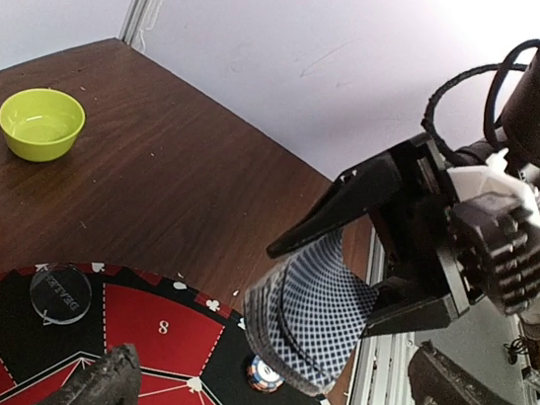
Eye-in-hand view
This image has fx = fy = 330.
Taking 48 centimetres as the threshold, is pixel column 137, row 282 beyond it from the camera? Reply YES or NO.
NO.

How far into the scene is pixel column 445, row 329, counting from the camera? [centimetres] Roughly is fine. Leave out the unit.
53

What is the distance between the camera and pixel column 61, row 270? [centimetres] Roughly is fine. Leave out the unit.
28

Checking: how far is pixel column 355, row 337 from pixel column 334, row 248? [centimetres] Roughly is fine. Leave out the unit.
5

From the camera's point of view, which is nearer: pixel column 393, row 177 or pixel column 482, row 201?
pixel column 482, row 201

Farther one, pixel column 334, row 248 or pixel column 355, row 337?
pixel column 334, row 248

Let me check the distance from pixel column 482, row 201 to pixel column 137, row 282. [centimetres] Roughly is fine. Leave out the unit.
32

